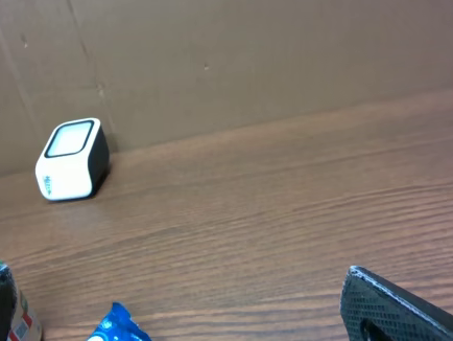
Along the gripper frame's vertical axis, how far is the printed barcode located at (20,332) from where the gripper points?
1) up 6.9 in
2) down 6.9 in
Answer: 2
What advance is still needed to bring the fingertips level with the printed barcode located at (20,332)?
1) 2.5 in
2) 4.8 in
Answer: 2
